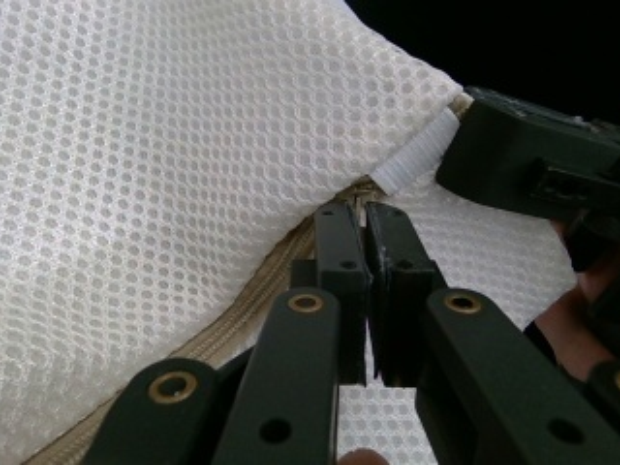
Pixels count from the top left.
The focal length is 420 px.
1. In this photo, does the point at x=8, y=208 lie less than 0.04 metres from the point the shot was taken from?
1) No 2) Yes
1) No
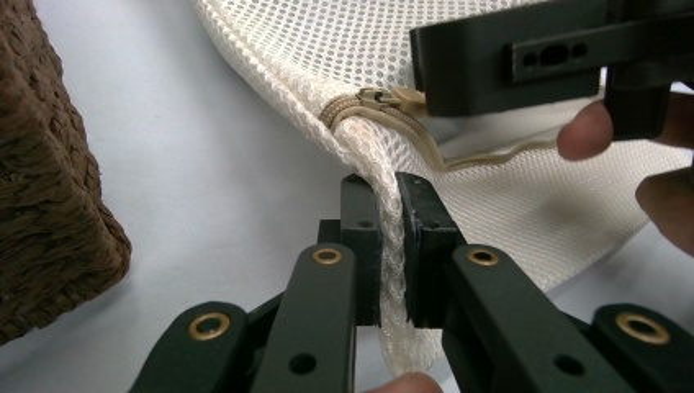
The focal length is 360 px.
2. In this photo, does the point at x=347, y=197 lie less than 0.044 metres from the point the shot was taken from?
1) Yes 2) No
2) No
